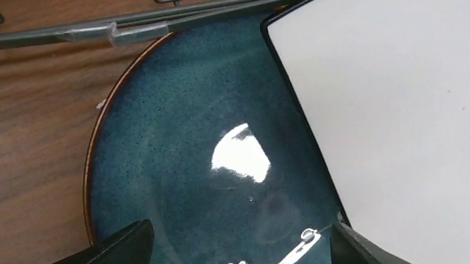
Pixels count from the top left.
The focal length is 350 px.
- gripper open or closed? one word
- Open
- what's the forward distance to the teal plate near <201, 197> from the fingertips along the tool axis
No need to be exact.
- 2 in
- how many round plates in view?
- There is one round plate.
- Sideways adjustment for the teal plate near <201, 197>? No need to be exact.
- Left 1 in
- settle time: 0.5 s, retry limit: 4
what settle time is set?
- The settle time is 0.5 s.
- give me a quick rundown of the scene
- A glossy teal plate with a brown rim sits on a brown wood-look surface. A flat white item with a dark edge covers its right side, and a thin rod-like item runs across the top. Dark gripper fingers show at the bottom edge.
